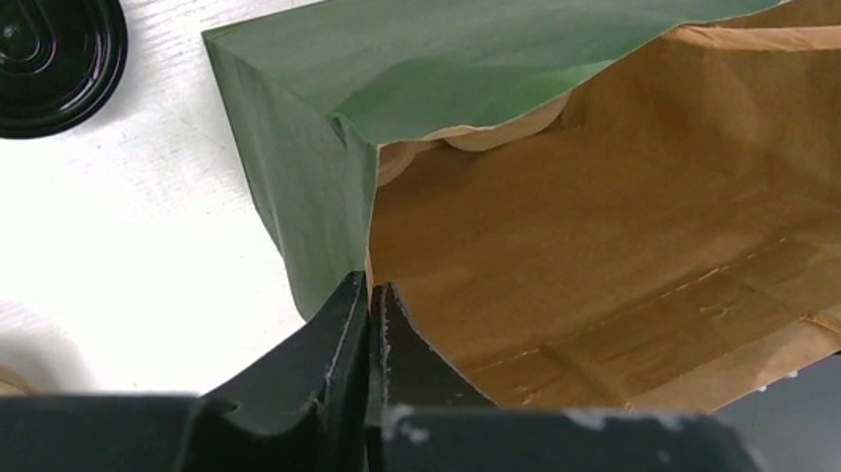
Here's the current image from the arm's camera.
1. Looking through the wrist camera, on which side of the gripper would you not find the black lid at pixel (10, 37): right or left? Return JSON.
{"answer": "right"}
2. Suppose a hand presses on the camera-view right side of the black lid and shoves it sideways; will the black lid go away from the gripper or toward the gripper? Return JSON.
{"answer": "away from the gripper"}
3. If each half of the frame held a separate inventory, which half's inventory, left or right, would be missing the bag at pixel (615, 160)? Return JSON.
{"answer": "left"}
